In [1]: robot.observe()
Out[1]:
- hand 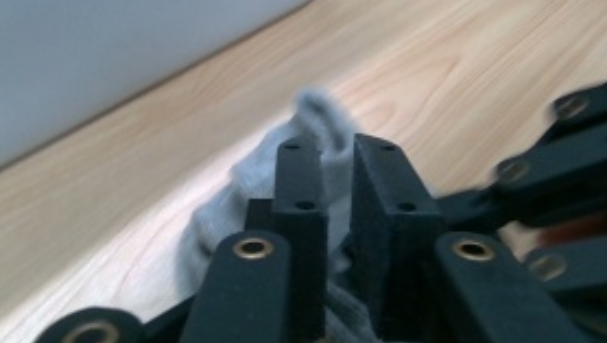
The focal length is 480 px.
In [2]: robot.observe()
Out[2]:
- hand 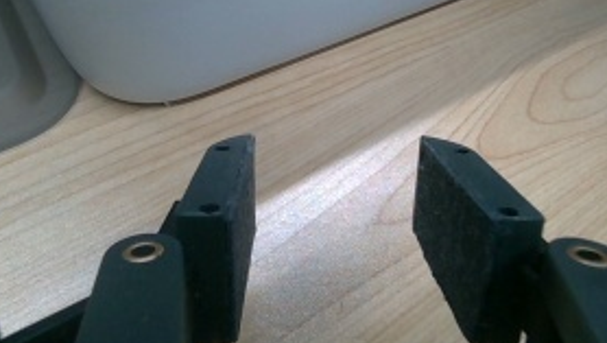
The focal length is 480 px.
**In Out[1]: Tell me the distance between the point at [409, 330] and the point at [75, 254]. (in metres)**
0.104 m

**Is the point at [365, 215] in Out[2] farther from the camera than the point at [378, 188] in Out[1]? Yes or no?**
yes

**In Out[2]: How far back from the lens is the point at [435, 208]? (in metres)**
0.090 m

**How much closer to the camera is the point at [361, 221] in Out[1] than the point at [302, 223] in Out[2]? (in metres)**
0.036 m

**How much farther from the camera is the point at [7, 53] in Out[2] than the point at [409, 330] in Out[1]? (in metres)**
0.073 m

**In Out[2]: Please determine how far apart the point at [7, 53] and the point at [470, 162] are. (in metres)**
0.152 m

